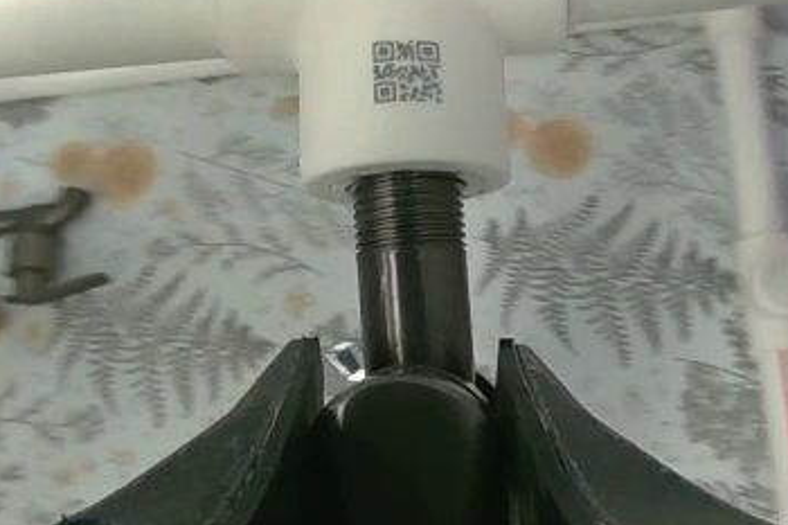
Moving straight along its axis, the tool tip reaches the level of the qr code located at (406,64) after 4 centimeters.
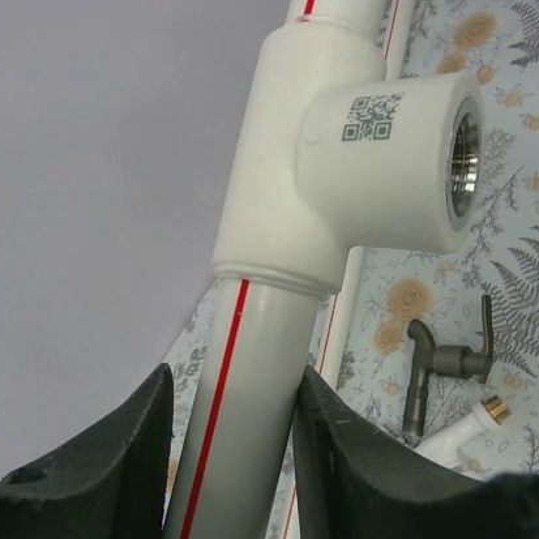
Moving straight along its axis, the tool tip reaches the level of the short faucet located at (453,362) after 17 centimeters.
